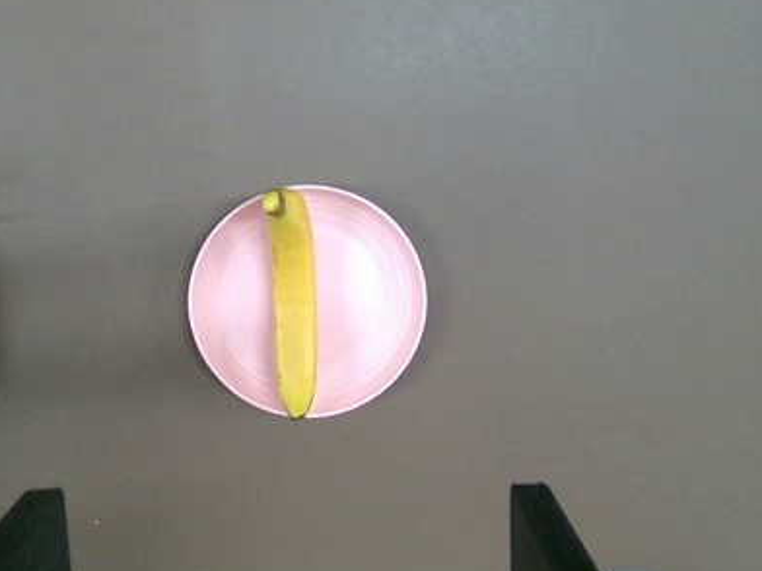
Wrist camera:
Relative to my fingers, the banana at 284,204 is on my left.
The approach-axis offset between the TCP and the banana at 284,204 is 407 millimeters.
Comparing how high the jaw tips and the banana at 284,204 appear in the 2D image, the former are lower.
